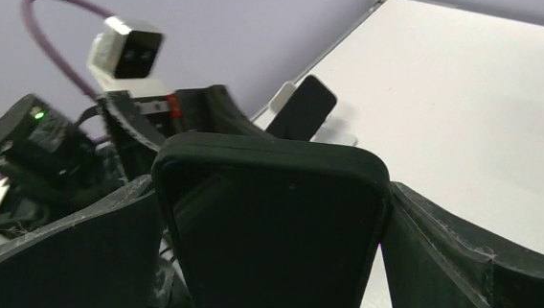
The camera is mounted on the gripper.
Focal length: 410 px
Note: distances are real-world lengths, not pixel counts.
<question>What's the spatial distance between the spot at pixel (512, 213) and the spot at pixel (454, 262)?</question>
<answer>52.6cm.</answer>
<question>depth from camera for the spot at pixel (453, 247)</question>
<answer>8.6cm.</answer>
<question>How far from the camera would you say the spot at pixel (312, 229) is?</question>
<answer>12.6cm.</answer>
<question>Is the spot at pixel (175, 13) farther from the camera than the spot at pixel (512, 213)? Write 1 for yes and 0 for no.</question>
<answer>1</answer>
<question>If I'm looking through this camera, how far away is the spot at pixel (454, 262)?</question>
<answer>8.3cm.</answer>
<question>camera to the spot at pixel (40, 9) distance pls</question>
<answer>60.6cm.</answer>
